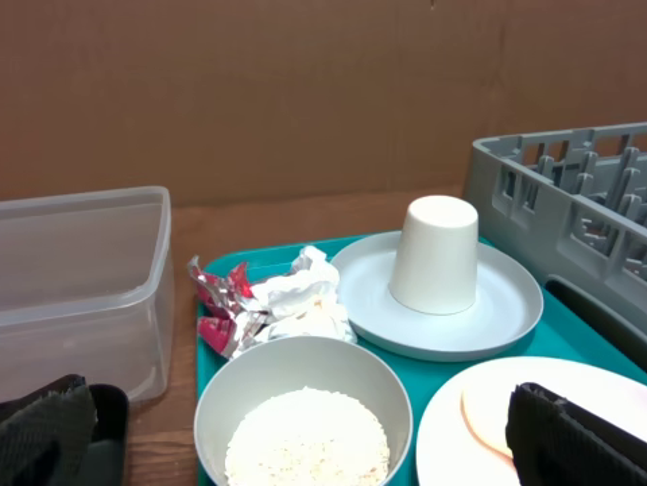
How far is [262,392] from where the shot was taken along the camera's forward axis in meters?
0.292

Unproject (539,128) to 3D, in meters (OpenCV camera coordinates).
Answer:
(0.311, -0.164, 0.644)

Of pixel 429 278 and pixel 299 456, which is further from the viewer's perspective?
pixel 429 278

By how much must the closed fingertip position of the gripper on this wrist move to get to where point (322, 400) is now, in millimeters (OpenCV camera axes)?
(5, 71, 197)

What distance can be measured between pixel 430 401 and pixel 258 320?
0.436 ft

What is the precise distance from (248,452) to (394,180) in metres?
0.465

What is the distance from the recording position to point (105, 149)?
1.851 ft

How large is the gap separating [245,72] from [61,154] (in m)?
0.267

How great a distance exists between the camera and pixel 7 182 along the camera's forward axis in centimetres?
56.7

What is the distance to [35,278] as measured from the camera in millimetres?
405

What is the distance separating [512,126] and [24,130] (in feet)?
2.164

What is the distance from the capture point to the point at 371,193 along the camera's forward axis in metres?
0.637

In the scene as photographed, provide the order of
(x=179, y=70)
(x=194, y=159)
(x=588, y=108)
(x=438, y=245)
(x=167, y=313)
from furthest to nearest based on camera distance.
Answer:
(x=588, y=108), (x=194, y=159), (x=179, y=70), (x=438, y=245), (x=167, y=313)

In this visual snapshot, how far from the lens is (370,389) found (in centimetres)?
27.9

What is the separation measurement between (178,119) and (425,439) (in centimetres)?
47.9

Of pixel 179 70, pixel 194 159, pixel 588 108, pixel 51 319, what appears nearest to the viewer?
pixel 51 319

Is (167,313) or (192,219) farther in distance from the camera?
(192,219)

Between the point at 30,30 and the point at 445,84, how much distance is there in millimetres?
516

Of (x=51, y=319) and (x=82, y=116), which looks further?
(x=82, y=116)

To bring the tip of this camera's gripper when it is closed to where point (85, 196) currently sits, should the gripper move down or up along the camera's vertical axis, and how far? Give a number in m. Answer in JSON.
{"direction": "up", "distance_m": 0.077}

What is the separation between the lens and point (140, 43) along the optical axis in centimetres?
51.5

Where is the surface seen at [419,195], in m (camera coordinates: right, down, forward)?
(0.137, -0.068, 0.632)

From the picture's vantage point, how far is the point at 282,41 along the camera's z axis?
0.537 m

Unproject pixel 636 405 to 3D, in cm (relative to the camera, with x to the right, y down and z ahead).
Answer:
(19.8, 10.3, 28.4)

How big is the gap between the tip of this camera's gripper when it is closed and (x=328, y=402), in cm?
20.8

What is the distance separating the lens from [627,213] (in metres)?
0.518

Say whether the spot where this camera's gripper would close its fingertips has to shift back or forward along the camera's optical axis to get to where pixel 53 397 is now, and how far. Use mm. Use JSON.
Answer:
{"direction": "back", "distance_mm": 17}
